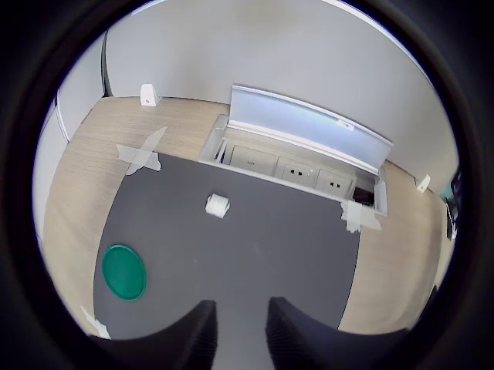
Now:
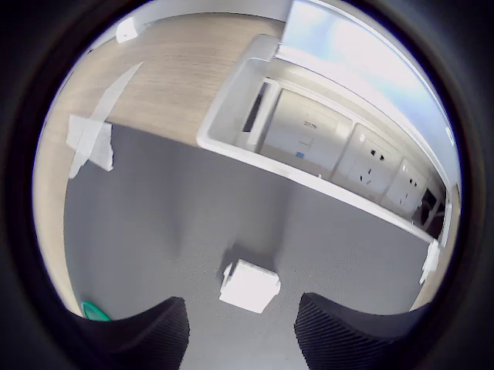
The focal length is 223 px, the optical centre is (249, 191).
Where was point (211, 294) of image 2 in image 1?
[202, 213]
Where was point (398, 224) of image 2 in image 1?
[292, 186]
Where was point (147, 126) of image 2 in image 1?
[176, 155]
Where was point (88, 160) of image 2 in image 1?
[143, 166]
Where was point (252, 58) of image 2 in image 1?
[216, 128]
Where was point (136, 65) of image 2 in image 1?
[163, 127]
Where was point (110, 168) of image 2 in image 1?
[159, 169]
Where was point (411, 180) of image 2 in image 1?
[333, 183]
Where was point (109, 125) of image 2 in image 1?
[156, 153]
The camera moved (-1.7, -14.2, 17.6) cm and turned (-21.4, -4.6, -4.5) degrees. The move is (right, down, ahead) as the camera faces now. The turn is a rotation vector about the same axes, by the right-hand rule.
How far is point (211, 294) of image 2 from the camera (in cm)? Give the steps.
Match in image 1: (202, 213)
Lens distortion: too large to triangulate
Depth ≈ 11.0 cm
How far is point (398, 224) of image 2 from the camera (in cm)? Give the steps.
Match in image 1: (292, 186)
Lens distortion: too large to triangulate
Depth ≈ 11.7 cm
